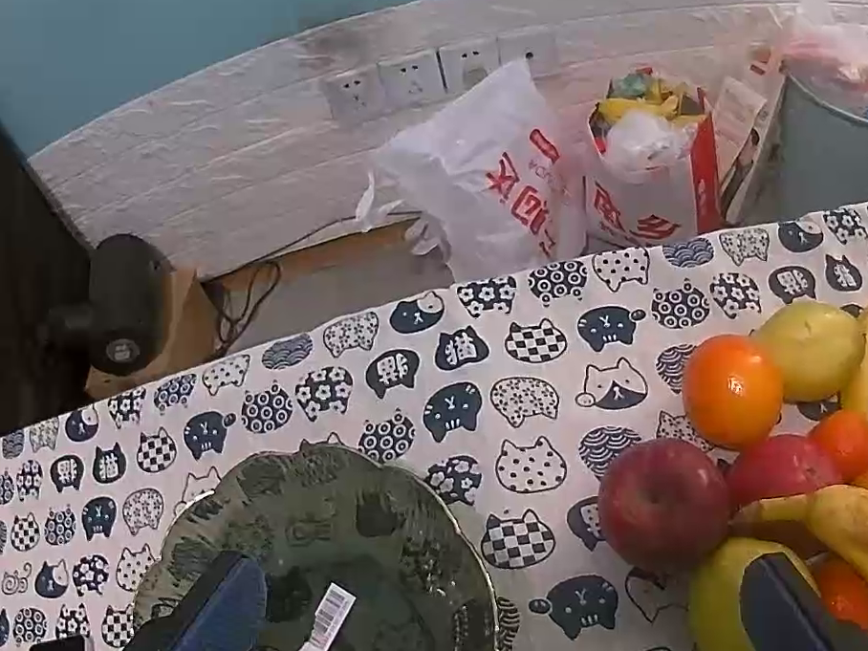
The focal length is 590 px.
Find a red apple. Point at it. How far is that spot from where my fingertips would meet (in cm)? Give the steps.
Where the fingertips would meet: at (497, 540), depth ≈ 13.1 cm
Red apple: at (663, 500), depth ≈ 27.7 cm
Ahead = object depth - fingertip depth = 27.7 - 13.1 = 14.6 cm
Right of the fingertips ≈ 8.1 cm
Down from the fingertips ≈ 2.0 cm
Distance = √(ahead² + right² + down²) = √(14.6² + 8.1² + 2.0²) = 16.8 cm
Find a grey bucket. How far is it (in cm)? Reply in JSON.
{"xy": [834, 155], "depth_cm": 72.9}
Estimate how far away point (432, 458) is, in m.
0.359
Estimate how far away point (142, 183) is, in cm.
77.7
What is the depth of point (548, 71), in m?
0.787
